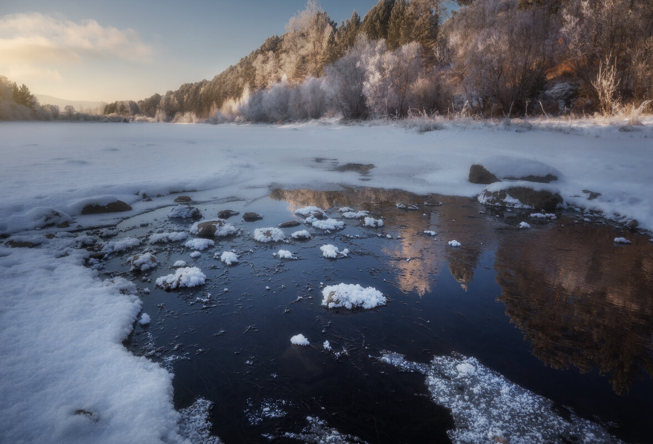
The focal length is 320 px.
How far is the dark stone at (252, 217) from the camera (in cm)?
559.8
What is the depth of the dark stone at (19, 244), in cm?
412.1
